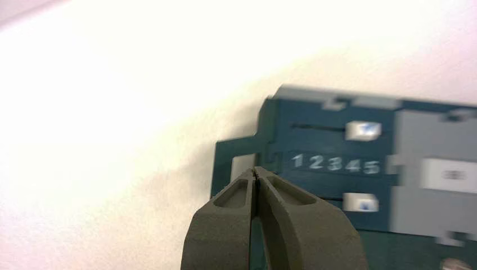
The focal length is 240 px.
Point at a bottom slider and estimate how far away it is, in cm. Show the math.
Pixel: (359, 202)
Edge pixels: (342, 202), (378, 202)
Span in the image = 378 − 342 = 36 px
Real span ≈ 3.0 cm
Distance from the camera = focal length × real span ÷ span in the image = 240 × 3.0 ÷ 36 = 20.0 cm
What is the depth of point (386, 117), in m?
0.206
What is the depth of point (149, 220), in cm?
28.3
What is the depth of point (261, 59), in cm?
30.1
